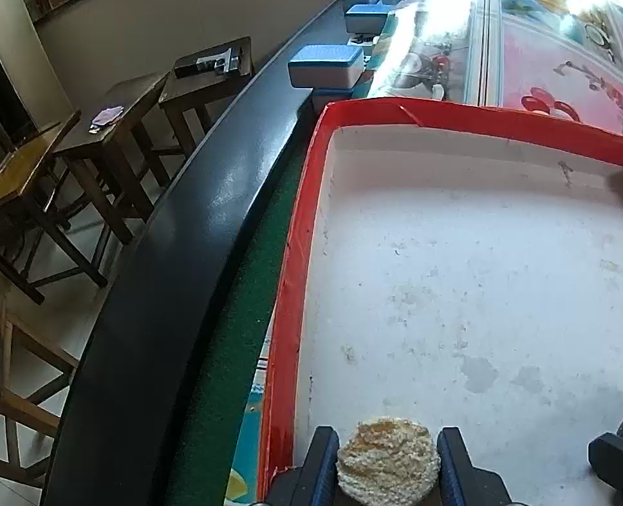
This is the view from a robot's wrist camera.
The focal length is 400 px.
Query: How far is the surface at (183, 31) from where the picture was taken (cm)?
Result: 124
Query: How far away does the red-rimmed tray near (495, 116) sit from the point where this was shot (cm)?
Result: 17
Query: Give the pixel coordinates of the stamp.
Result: stamp not found
